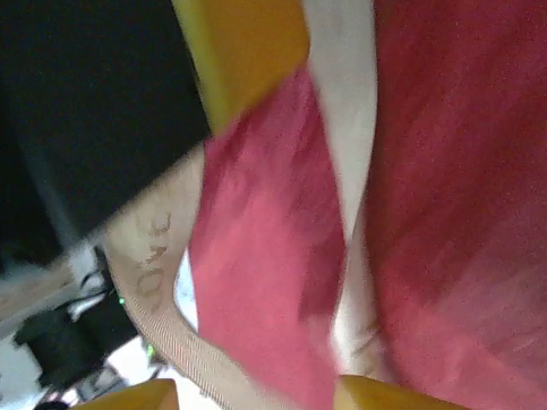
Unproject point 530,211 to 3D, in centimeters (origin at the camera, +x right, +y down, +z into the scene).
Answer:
(5.6, 0.1, 9.9)

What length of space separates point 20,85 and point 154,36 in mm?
23

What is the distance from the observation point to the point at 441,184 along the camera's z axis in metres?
0.11

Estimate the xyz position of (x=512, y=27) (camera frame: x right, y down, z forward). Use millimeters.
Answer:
(46, -34, 90)

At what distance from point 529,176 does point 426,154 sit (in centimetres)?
2.4

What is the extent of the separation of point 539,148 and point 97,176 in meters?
0.09

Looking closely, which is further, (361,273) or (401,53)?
(361,273)

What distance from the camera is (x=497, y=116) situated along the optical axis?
0.319ft

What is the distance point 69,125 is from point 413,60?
3.05 inches

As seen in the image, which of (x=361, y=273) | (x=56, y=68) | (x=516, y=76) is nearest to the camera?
(x=56, y=68)

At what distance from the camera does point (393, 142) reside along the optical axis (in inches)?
4.62

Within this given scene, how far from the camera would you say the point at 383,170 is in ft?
0.40

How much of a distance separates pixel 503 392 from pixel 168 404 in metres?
0.09

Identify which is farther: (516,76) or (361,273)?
(361,273)

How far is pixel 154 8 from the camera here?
73mm

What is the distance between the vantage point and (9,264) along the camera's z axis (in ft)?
0.26

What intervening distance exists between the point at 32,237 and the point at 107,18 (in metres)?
0.04

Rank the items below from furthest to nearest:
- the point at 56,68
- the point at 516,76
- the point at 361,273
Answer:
the point at 361,273
the point at 516,76
the point at 56,68

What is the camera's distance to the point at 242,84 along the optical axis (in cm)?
8.1

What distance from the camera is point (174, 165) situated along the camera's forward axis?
79mm

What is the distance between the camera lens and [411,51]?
10.6 cm

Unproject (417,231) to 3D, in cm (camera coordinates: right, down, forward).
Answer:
(3.9, 0.7, 12.2)
